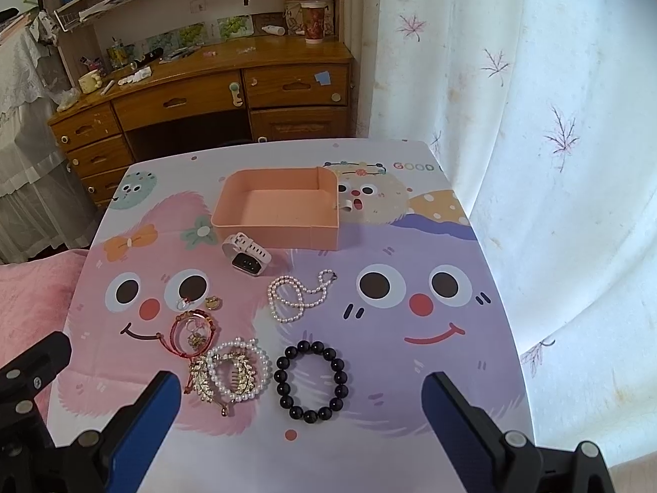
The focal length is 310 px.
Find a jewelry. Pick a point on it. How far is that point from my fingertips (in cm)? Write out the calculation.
Where the fingertips would meet: pixel (304, 371), depth: about 12.9 cm
Jewelry: pixel (285, 279), depth: about 40.5 cm
Ahead = object depth - fingertip depth = 40.5 - 12.9 = 27.6 cm
Right of the fingertips: about -2.3 cm
Down from the fingertips: about -4.6 cm
Distance = sqrt(ahead^2 + right^2 + down^2) = sqrt(27.6^2 + (-2.3)^2 + (-4.6)^2) = 28.1 cm
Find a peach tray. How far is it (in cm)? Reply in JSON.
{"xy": [282, 207], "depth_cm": 47.5}
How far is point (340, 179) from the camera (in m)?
0.509
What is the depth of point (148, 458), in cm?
8.2
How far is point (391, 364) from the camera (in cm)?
33.9
